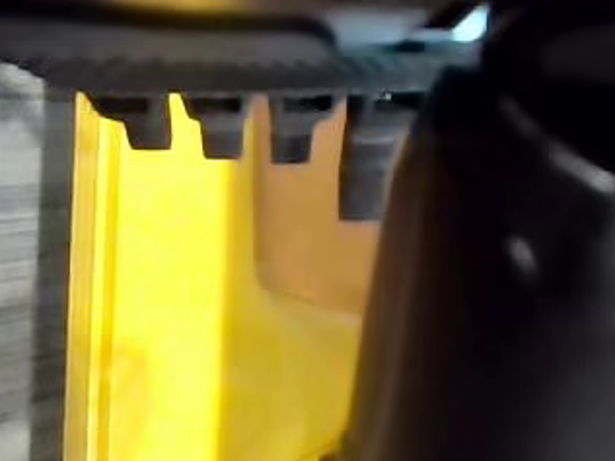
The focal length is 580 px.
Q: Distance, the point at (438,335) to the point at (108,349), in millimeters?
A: About 561 mm.
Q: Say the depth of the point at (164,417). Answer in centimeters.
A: About 64.2 cm.
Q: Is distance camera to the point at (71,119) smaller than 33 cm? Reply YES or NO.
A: NO.
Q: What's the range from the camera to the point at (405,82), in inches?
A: About 2.7 in.
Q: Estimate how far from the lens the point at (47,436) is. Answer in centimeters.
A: About 79.6 cm.
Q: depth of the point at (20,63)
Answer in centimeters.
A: About 5.8 cm.
